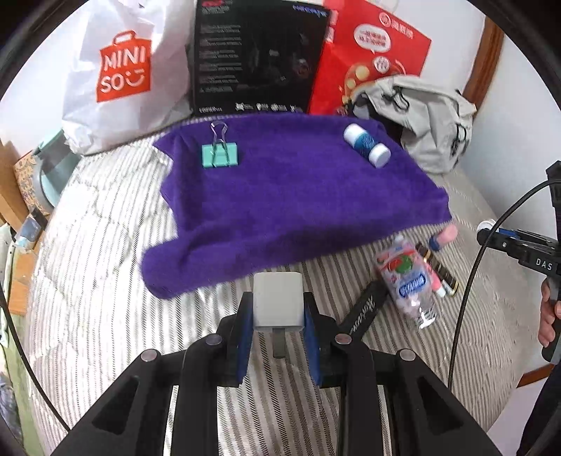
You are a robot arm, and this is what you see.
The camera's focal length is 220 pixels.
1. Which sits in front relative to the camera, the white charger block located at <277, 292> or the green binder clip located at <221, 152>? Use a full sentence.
Between the green binder clip located at <221, 152> and the white charger block located at <277, 292>, the nearer to the camera turns out to be the white charger block.
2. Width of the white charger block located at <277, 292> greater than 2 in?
No
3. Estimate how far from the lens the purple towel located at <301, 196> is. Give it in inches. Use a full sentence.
The purple towel located at <301, 196> appears at a camera distance of 9.0 in.
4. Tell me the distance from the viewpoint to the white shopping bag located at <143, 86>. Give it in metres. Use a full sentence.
The depth of the white shopping bag located at <143, 86> is 0.191 m.
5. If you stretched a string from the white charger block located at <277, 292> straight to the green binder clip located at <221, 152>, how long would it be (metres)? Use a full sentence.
Measured point to point, the white charger block located at <277, 292> and the green binder clip located at <221, 152> are 0.196 m apart.
